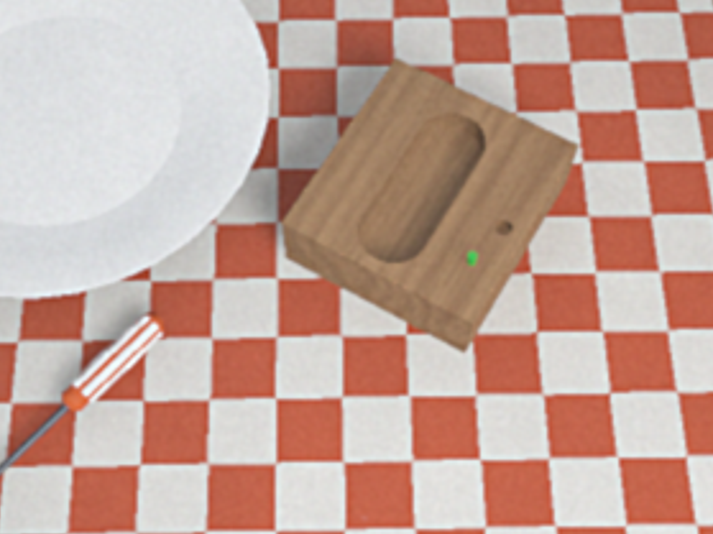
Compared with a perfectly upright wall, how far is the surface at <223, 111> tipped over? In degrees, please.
66
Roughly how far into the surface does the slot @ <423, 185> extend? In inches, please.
0.6
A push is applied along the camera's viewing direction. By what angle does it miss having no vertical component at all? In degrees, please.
64
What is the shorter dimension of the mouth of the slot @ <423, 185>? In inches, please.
1.5
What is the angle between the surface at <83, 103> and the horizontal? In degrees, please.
0
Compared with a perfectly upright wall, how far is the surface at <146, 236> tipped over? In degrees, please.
66
